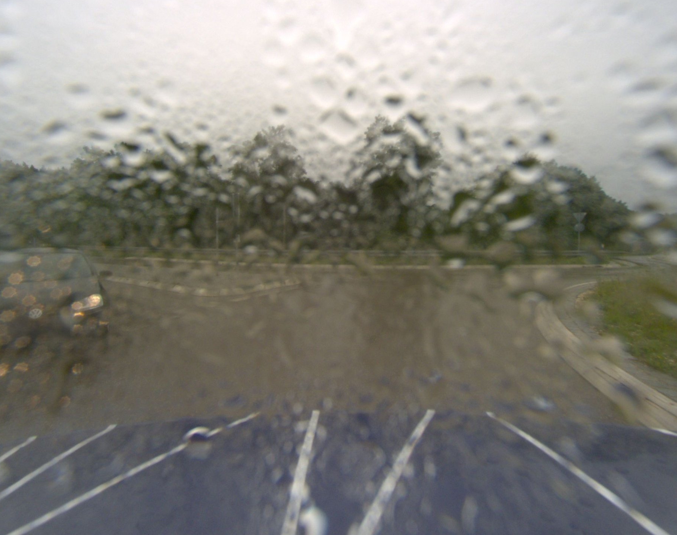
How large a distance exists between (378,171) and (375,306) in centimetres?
2227

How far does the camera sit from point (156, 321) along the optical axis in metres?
6.95

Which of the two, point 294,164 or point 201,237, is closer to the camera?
point 294,164

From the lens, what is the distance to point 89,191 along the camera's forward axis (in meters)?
35.0

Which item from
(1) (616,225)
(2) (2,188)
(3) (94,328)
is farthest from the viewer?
(1) (616,225)

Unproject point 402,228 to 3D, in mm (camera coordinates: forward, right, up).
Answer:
(27932, 5117, 3247)

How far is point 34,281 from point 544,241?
37995 millimetres

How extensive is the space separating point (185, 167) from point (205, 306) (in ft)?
120

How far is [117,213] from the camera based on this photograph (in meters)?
37.8

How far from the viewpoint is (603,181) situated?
51.0 m

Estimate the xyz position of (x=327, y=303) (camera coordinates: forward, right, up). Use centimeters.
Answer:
(896, -31, -93)

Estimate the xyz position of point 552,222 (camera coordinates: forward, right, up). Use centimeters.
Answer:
(4113, 2481, 531)

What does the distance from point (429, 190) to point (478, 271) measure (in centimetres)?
937

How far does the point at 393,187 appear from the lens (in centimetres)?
2646

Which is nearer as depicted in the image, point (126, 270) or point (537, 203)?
point (126, 270)

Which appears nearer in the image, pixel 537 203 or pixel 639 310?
pixel 639 310

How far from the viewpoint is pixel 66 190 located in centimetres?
4571

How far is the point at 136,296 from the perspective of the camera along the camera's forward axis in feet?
32.4

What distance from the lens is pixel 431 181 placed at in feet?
83.9

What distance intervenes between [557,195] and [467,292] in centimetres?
4064

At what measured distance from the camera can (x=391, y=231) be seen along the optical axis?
30305mm

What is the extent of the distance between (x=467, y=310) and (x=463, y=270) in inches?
443

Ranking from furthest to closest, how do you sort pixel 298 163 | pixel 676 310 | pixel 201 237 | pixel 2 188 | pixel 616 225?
pixel 616 225 → pixel 2 188 → pixel 201 237 → pixel 298 163 → pixel 676 310
